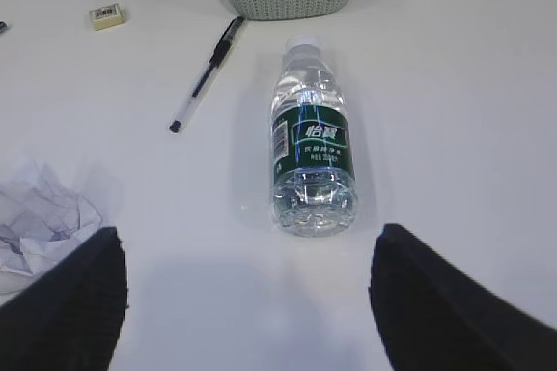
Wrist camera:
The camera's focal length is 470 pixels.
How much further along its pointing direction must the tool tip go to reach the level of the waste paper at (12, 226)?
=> 177 mm
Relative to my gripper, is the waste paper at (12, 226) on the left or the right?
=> Left
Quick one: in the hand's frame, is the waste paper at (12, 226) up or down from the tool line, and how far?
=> Down 115 mm
